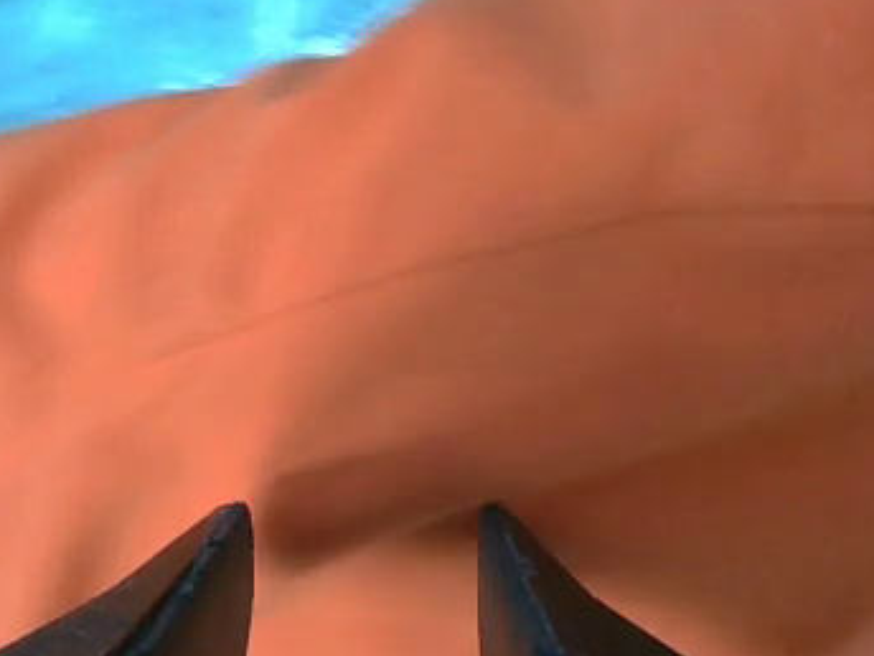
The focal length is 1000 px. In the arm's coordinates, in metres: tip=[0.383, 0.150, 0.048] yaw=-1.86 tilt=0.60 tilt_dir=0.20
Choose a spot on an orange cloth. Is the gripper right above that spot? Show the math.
Orange cloth: at (740, 237)
Where the gripper would land: (395, 490)
Offset right in the image ≈ 0.049 m
Offset up in the image ≈ 0.043 m
Image right, in the arm's axes = (cos(yaw), sin(yaw)) = (cos(-1.86), sin(-1.86)) = (-0.285, -0.958)
Image up, in the arm's axes = (-sin(yaw), cos(yaw)) = (0.958, -0.285)
Move = offset right × image right + offset up × image up = 0.049 × (-0.285, -0.958) + 0.043 × (0.958, -0.285) = (0.027, -0.059) m
Goal = tip + move = (0.383, 0.150) + (0.027, -0.059) = (0.410, 0.091) m
Distance to move = √(0.027² + (-0.059)²) = 0.065 m
Lined up (within 0.02 m)? 0.065 ≥ 0.02, so no
